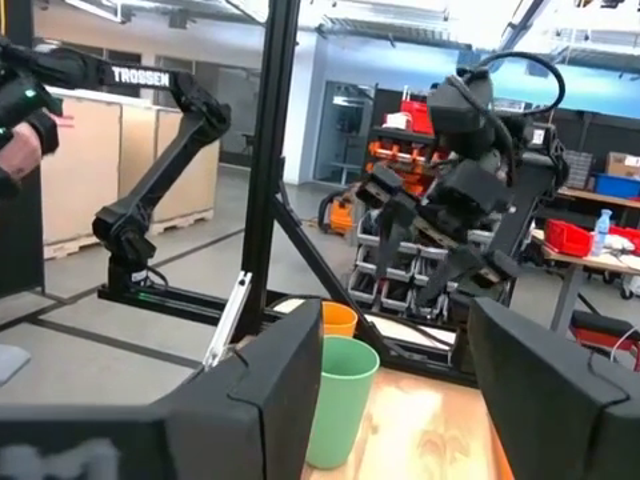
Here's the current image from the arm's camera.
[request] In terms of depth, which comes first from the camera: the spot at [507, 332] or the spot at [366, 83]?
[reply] The spot at [507, 332].
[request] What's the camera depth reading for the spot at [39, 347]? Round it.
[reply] ~217 centimetres.
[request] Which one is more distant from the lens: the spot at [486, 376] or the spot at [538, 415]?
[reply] The spot at [486, 376].
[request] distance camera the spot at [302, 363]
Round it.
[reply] ~8 centimetres.
